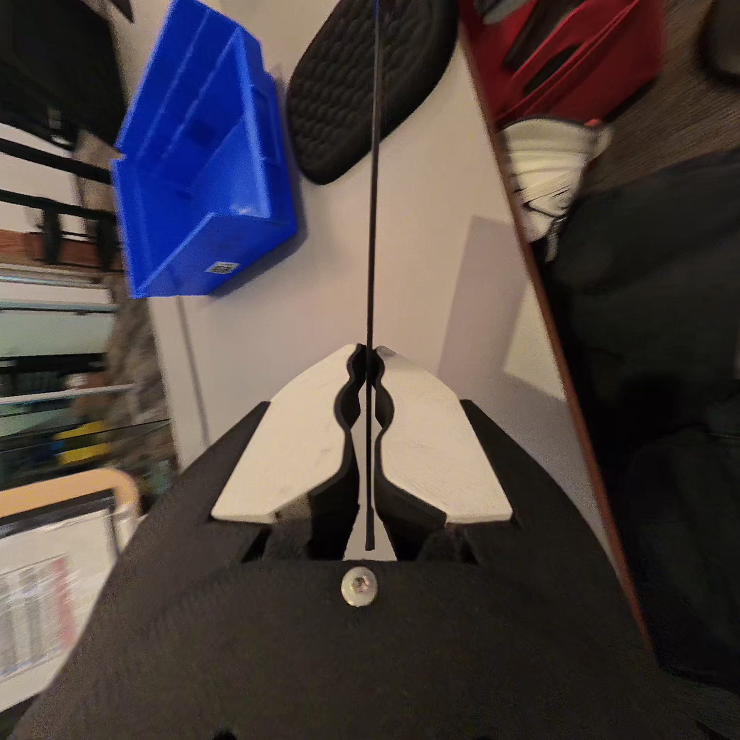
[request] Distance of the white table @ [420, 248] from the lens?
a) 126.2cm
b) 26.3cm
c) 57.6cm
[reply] b) 26.3cm
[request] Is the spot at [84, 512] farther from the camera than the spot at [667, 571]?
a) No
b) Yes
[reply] b) Yes
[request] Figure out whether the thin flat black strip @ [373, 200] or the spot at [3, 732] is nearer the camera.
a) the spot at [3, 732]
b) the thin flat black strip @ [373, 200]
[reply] b) the thin flat black strip @ [373, 200]
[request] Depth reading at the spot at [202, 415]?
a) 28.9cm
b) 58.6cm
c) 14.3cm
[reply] b) 58.6cm
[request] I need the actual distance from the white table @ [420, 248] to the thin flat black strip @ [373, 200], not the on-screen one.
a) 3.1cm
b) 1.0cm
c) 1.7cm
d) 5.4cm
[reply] d) 5.4cm
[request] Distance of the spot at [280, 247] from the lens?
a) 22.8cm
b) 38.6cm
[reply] b) 38.6cm
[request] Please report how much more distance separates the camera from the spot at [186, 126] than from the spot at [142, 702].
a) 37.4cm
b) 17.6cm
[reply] a) 37.4cm
